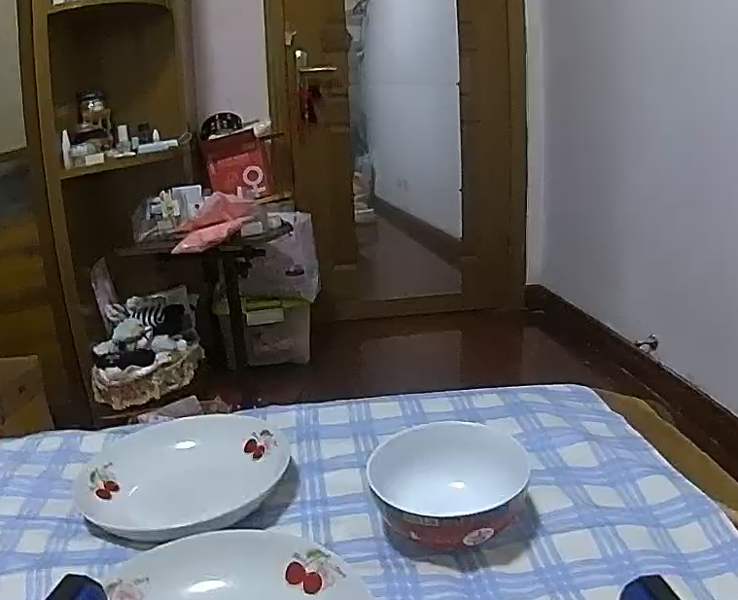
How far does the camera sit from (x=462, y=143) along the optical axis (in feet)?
6.911

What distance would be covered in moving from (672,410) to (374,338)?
101.4 centimetres

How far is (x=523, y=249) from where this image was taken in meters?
2.250

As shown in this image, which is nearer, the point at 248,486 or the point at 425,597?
the point at 425,597

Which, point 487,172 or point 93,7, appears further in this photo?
point 487,172

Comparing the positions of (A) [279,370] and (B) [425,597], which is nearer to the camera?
(B) [425,597]

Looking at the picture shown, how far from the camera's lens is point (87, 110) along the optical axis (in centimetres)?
146.7

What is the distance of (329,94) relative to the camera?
77.55 inches

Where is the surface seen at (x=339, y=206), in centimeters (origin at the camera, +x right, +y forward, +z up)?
(-10.1, 208.6, 32.8)

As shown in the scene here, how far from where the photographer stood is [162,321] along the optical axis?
1.518 meters

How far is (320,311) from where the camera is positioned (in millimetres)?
2171

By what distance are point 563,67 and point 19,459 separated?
1.976 metres

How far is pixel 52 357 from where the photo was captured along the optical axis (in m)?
1.454

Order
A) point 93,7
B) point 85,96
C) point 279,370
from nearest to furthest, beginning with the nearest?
point 93,7
point 85,96
point 279,370

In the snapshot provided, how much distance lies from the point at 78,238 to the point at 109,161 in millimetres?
225

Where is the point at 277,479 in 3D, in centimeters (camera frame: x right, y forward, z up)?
(-6.8, 42.8, -13.2)

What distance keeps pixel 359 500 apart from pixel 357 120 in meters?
1.837

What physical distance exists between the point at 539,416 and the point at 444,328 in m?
1.637

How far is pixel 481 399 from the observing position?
0.583m

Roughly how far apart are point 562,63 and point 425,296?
39.49 inches

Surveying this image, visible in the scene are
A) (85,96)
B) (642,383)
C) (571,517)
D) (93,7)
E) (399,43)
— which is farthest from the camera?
(399,43)

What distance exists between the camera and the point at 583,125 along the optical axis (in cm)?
183.5

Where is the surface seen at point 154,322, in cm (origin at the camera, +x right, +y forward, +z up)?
(-55.4, 148.7, -4.5)
